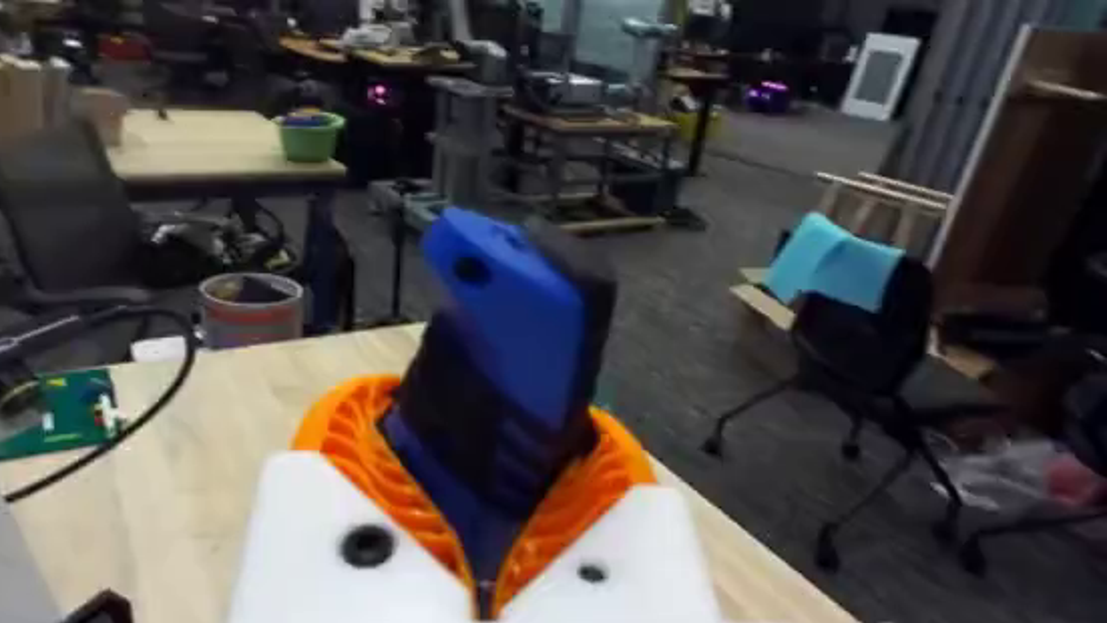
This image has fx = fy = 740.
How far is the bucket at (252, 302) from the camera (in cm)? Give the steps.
Real size ≈ 14.9 cm
Edge pixels: (201, 311), (304, 311)
Apparent size = 304 - 201 = 103 px
Depth = focal length * real size / apparent size = 740 * 14.9 / 103 = 107.0 cm
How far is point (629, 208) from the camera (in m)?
5.210
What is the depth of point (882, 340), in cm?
188.6
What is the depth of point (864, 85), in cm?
620.8
